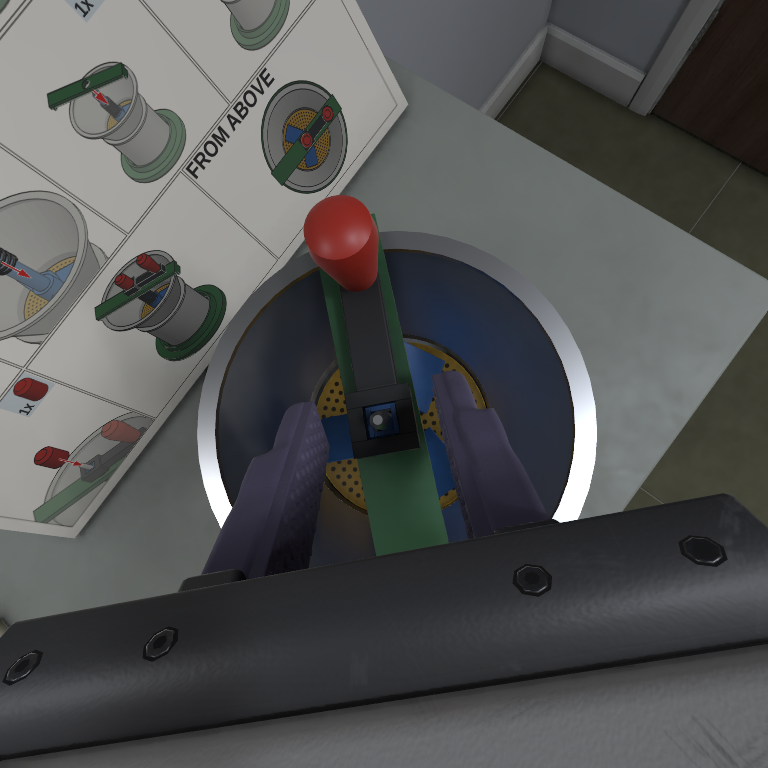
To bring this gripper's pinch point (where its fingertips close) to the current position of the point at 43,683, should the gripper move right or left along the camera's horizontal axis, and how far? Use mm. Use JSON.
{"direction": "left", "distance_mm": 43}

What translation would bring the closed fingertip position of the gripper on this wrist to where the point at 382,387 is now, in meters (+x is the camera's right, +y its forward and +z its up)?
(0.001, 0.007, 0.008)

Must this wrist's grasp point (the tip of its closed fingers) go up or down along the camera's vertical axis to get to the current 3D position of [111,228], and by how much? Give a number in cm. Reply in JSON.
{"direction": "up", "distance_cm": 10.1}

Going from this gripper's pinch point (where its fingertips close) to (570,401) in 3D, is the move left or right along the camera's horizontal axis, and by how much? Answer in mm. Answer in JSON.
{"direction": "right", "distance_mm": 76}

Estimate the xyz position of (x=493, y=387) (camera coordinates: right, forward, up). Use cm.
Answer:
(5.4, 21.5, -0.2)

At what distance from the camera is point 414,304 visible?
8.39 inches

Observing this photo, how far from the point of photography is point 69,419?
11.38 inches

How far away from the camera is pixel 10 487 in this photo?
0.934 feet

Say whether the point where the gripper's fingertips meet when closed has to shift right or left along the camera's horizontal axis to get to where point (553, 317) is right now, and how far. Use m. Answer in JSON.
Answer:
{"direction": "right", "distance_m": 0.070}

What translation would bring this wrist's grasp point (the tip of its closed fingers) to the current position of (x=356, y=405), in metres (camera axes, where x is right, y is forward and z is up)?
(-0.008, 0.007, 0.002)

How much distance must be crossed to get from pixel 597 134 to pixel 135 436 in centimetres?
137.9

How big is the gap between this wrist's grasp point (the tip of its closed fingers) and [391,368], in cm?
1.9

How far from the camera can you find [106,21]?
216mm

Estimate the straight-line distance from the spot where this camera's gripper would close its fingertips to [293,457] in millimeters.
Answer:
41

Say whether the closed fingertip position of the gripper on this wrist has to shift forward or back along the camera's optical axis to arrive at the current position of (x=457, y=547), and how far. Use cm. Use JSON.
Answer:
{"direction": "back", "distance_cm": 9.0}

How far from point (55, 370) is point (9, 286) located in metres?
0.055

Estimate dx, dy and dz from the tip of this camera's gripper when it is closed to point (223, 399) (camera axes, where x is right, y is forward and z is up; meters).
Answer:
(-0.069, 0.040, 0.003)

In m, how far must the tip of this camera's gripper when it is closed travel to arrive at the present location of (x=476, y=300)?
0.077

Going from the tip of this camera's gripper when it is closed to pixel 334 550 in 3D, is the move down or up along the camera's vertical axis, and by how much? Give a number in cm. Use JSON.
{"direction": "down", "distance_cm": 6.5}

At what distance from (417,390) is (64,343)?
219 millimetres
